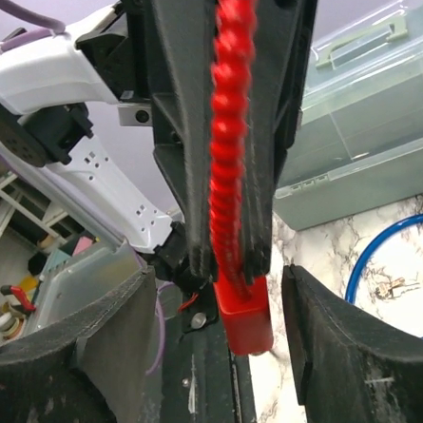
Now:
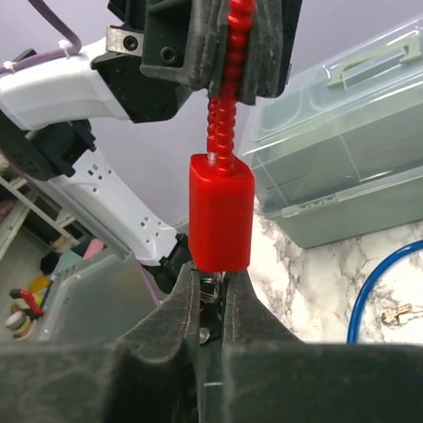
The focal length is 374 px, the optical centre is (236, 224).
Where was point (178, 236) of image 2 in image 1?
[173, 224]
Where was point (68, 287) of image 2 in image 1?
[60, 282]
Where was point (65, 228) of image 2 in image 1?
[52, 227]
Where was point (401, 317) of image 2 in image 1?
[395, 290]
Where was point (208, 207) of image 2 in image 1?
moved
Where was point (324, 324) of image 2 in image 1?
hidden
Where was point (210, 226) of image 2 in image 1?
moved
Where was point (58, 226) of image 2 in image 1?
[45, 226]
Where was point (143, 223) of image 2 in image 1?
[138, 212]
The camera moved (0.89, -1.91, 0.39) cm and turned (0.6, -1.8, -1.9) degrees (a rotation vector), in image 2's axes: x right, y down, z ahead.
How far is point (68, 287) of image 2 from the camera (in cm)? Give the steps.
Match in image 1: (60, 282)
Lens distortion: small
Without the rotation = (60, 282) rotated by (-0.6, 1.8, 1.9) degrees = (72, 280)
Parallax in y = 280 - 287 = -7 px, too small to triangulate
Depth by eye ≈ 101.4 cm
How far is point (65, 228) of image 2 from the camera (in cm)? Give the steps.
Match in image 1: (52, 227)
Lens distortion: small
Without the rotation = (52, 227) rotated by (-0.6, 1.8, 1.9) degrees = (66, 225)
Parallax in y = 225 - 228 = -3 px, too small to triangulate
Depth by eye ≈ 279.9 cm
